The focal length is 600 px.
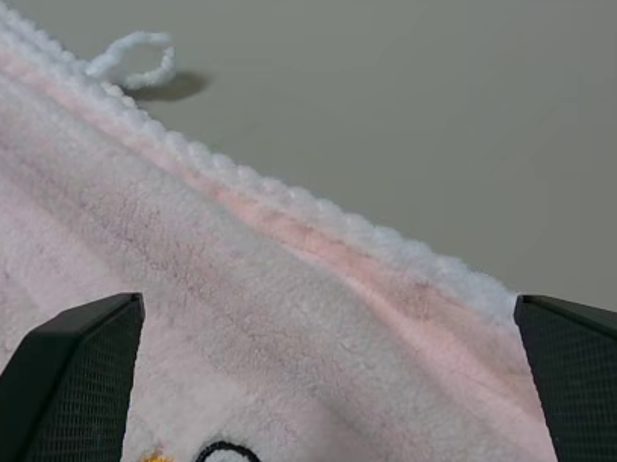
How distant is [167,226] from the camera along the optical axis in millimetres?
173

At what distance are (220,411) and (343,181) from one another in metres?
0.096

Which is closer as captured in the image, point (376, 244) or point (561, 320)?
point (561, 320)

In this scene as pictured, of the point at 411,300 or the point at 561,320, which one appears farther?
the point at 411,300

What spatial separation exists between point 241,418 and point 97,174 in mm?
87

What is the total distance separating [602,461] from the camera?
3.12 inches

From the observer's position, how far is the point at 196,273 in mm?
167

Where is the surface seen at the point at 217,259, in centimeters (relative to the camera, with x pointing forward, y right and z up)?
(16.7, -2.5, -0.8)

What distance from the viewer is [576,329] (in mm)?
87

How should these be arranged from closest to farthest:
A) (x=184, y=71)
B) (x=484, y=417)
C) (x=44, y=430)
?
(x=44, y=430), (x=484, y=417), (x=184, y=71)

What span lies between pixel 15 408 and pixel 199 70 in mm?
207

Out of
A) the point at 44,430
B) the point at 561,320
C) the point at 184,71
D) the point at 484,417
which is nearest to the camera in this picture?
the point at 44,430

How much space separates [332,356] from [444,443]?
0.034 metres

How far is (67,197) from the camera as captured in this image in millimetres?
183

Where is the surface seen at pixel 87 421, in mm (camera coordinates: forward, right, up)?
(73, -28, -24)

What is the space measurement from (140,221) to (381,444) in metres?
0.092

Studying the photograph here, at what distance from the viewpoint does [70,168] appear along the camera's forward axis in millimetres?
185

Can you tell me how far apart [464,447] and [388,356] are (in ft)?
0.092

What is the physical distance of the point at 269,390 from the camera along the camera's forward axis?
15.5 cm

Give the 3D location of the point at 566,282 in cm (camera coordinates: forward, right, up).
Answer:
(19.1, 7.9, -1.6)

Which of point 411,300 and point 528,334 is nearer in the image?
point 528,334

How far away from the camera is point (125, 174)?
182 millimetres

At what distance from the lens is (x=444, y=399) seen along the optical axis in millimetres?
154
